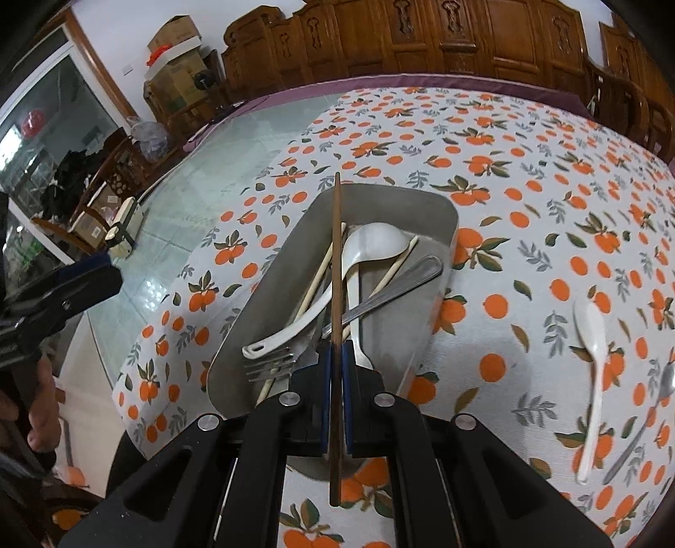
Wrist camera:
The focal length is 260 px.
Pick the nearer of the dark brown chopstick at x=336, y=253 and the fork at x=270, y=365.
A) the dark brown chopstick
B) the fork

A)

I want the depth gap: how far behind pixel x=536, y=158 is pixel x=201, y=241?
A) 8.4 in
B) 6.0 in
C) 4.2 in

C)

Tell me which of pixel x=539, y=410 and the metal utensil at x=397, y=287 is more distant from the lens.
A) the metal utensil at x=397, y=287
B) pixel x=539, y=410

A)

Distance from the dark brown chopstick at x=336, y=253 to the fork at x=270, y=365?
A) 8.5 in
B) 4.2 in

B)

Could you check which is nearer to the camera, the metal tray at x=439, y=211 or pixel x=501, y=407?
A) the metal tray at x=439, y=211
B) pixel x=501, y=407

B)

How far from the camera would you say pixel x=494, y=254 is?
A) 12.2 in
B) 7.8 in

B)

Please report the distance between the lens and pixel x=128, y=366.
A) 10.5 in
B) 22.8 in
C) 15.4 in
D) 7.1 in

A)

